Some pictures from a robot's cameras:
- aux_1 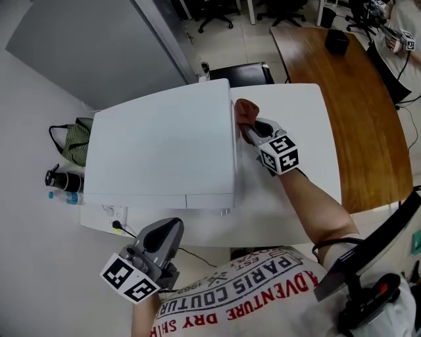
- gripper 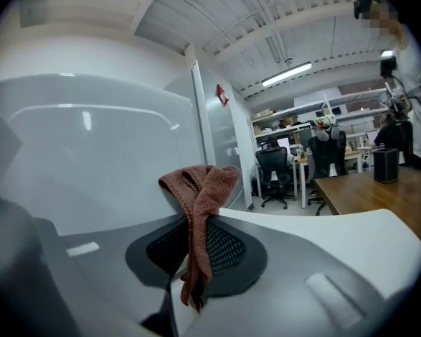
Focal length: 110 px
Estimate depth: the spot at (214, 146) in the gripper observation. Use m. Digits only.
0.49
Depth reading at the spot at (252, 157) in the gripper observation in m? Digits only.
2.66
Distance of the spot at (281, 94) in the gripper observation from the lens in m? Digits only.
2.46
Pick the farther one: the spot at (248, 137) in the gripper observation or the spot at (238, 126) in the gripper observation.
spot at (248, 137) in the gripper observation
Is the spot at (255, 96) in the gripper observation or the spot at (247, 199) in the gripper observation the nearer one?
spot at (247, 199) in the gripper observation
